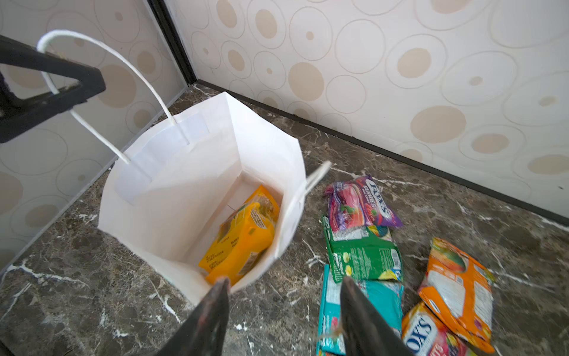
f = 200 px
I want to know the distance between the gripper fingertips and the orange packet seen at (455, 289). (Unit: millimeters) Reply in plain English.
Distance from the claw tips to the orange packet seen at (455, 289) is estimated at 429 millimeters.
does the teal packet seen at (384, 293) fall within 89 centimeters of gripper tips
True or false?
True
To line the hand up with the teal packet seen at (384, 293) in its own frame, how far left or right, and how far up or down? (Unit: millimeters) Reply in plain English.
Aligning the claw with the teal packet seen at (384, 293) in the gripper's own frame takes 187 millimeters right and 257 millimeters down.
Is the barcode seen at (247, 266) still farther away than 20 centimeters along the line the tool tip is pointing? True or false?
False
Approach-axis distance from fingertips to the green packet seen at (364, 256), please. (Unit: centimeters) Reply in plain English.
Moving straight along its axis, the tool tip reaches the level of the green packet seen at (364, 256) after 22.1 centimeters.
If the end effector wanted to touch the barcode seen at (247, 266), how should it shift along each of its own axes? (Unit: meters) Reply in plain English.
Using the gripper's own axes, the move from the fingertips to the barcode seen at (247, 266) is 0.055 meters left, 0.172 meters down and 0.160 meters forward.
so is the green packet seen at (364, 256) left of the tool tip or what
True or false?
False
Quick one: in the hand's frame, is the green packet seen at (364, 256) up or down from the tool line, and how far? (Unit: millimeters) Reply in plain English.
For the arm to point straight at the green packet seen at (364, 256), its up/down shift in the gripper frame is 221 millimeters down.
